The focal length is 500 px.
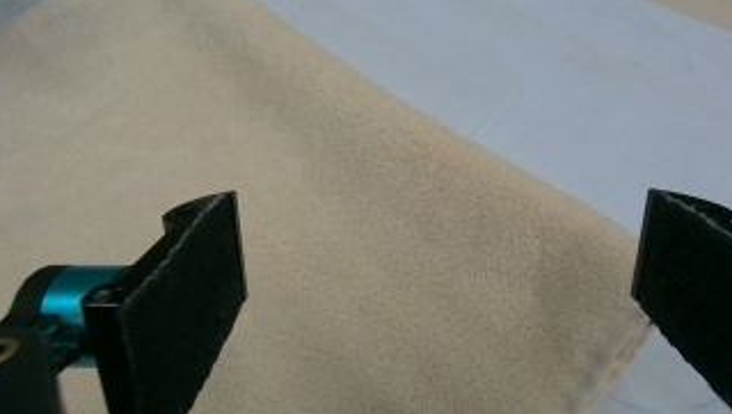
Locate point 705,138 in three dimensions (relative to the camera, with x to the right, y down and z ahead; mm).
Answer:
(148, -30, 209)

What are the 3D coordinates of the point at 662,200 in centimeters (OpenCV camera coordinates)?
(5.5, -0.1, 8.9)

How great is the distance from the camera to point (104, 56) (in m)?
0.26

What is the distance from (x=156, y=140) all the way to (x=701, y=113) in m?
0.24

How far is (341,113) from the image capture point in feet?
0.61

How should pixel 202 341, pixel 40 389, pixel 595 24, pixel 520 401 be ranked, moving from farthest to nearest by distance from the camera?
pixel 595 24 → pixel 520 401 → pixel 202 341 → pixel 40 389

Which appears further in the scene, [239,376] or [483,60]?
[483,60]

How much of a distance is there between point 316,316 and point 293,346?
0.01 metres

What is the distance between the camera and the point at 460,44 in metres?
0.27

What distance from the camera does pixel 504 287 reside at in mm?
151

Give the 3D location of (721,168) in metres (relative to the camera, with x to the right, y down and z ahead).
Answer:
(0.148, -0.016, 0.199)

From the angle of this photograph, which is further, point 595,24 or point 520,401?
point 595,24

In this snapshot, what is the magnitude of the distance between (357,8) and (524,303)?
218mm

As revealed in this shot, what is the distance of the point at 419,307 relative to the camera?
15.4 centimetres

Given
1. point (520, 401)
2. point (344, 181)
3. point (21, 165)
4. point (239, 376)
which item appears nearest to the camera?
point (520, 401)

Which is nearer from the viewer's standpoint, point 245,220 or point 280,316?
point 280,316

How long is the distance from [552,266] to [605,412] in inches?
1.97

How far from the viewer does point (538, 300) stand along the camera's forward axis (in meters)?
0.14

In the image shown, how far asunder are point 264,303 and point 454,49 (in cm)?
17.2

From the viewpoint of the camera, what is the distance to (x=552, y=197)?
152mm

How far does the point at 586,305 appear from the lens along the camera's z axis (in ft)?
0.44

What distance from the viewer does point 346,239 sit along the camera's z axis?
0.17 m

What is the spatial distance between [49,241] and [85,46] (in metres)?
0.12
